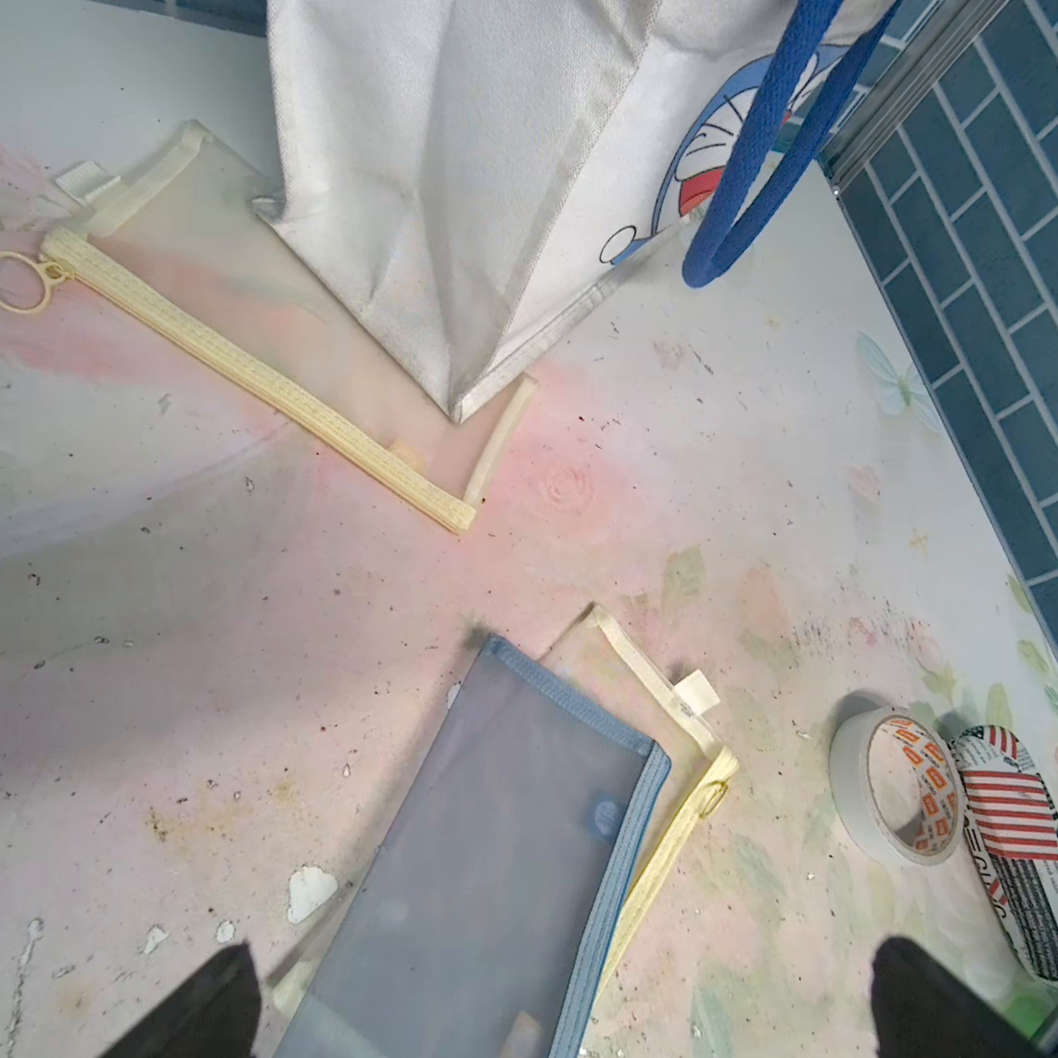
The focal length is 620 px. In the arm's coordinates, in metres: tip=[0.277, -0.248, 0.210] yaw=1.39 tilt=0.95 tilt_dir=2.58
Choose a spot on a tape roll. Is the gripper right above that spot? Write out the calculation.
Tape roll: at (873, 735)
Where the gripper would land: (347, 899)
Gap right in the picture ~ 0.307 m
Gap up in the picture ~ 0.080 m
Picture right, in the arm's axes = (cos(yaw), sin(yaw)) = (cos(1.39), sin(1.39)) = (0.180, 0.984)
Picture up, in the arm's axes = (-sin(yaw), cos(yaw)) = (-0.984, 0.180)
Move = gap right * picture right + gap up * picture up = 0.307 * (0.180, 0.984) + 0.080 * (-0.984, 0.180) = (-0.023, 0.316) m
Goal = tip + move = (0.277, -0.248) + (-0.023, 0.316) = (0.254, 0.068) m
Distance to move = sqrt((-0.023)**2 + 0.316**2) = 0.317 m
Lined up (within 0.02 m)? 0.317 >= 0.02, so no
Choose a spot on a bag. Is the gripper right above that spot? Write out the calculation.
Bag: at (502, 141)
Where the gripper would land: (347, 899)
Gap right in the picture ~ 0.007 m
Gap up in the picture ~ 0.271 m
Picture right, in the arm's axes = (cos(yaw), sin(yaw)) = (cos(1.39), sin(1.39)) = (0.180, 0.984)
Picture up, in the arm's axes = (-sin(yaw), cos(yaw)) = (-0.984, 0.180)
Move = gap right * picture right + gap up * picture up = 0.007 * (0.180, 0.984) + 0.271 * (-0.984, 0.180) = (-0.265, 0.056) m
Goal = tip + move = (0.277, -0.248) + (-0.265, 0.056) = (0.012, -0.192) m
Distance to move = sqrt((-0.265)**2 + 0.056**2) = 0.271 m
Lined up (within 0.02 m)? 0.271 >= 0.02, so no
